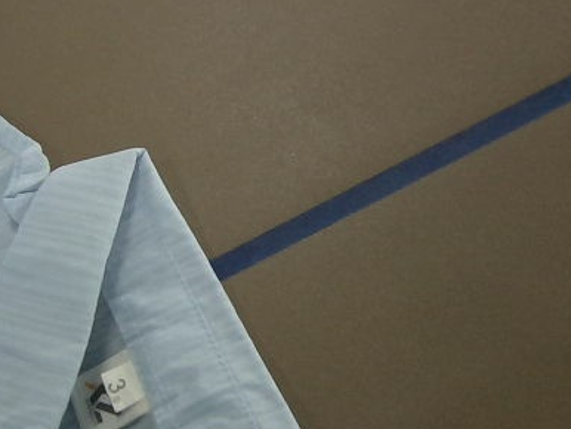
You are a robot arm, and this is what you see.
The point at [389, 93] vs the point at [466, 345], which is nearer the lens?
point at [466, 345]
In this picture, how far from the camera is the point at [290, 178], in inches? Leave out the unit.
10.7
Measure the point at [349, 376] to the point at [141, 213], straight line. Answer in inches. Leave out the unit.
4.0
Depth of the point at [141, 213] from the viewer, in inches? Leave out the unit.
10.5
Can you tell how far the point at [357, 156] is from the camera, in inches? Leave out the unit.
10.7
